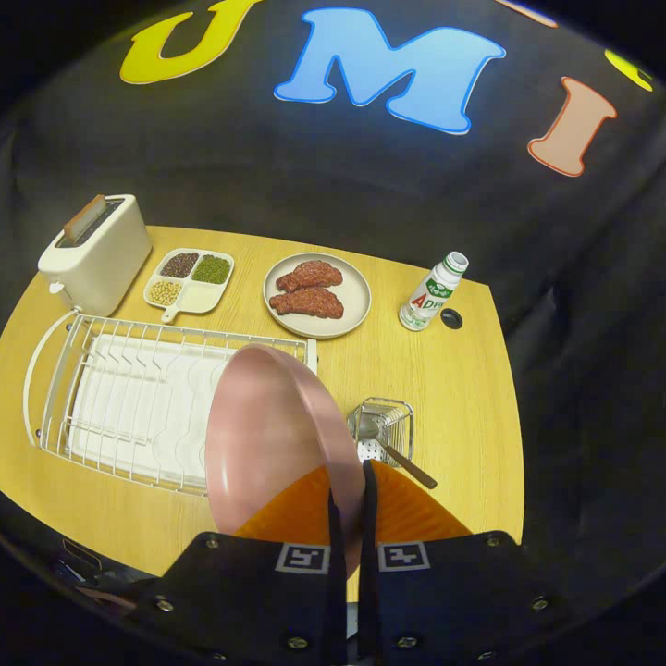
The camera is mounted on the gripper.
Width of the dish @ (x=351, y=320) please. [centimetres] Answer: 21 centimetres
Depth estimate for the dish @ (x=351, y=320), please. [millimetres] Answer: 547 millimetres
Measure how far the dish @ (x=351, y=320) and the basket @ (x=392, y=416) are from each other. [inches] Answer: 9 inches
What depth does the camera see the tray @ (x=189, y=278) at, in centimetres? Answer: 50 centimetres
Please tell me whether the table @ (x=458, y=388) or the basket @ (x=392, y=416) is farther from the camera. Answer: the table
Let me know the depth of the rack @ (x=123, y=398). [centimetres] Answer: 36 centimetres
